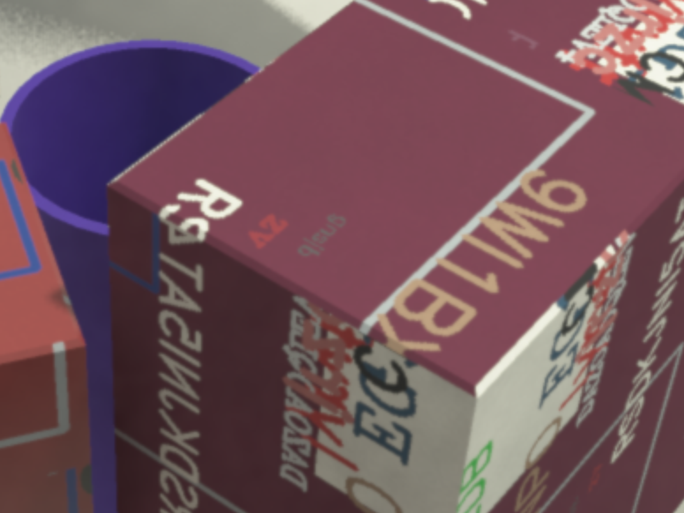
Judge whether the spot at (212, 175) lies more than 10 cm away from the camera.
Options: Yes | No
Yes

What distance is there between the spot at (201, 231) and the spot at (106, 282)?
Options: 16.3 cm | 7.7 cm
16.3 cm

Tell me how far into the scene the spot at (445, 74) sits, measured from the camera.
Options: 24.2 cm | 38.5 cm
24.2 cm

How much larger is the depth of the spot at (106, 282) than that of the spot at (27, 312)?
Options: 124.6 cm | 29.6 cm | 60.8 cm | 14.5 cm
14.5 cm

Find the distance between the spot at (201, 231) and the camera.
Options: 39.2 cm | 12.0 cm | 21.7 cm
21.7 cm

What's the distance from my viewpoint to the spot at (164, 96)?
Options: 6.6 cm | 42.4 cm | 22.9 cm | 12.3 cm
42.4 cm

